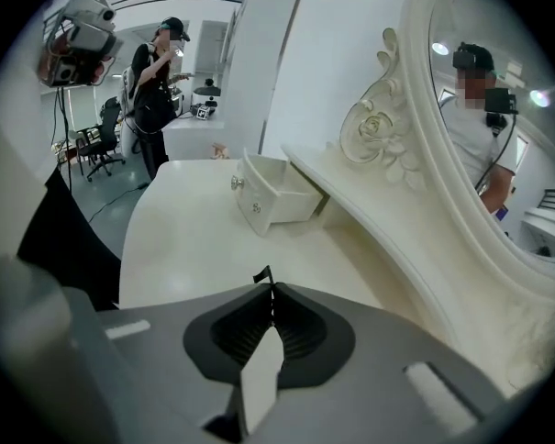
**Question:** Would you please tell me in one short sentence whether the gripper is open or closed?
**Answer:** The gripper appears to be closed.

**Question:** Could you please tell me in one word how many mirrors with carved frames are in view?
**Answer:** One

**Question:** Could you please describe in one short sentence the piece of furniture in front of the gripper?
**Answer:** It is a cream-white dressing table with an ornate carved mirror.

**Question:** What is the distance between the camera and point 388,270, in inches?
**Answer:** 9.3 inches

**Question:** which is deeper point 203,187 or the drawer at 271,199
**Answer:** Point 203,187

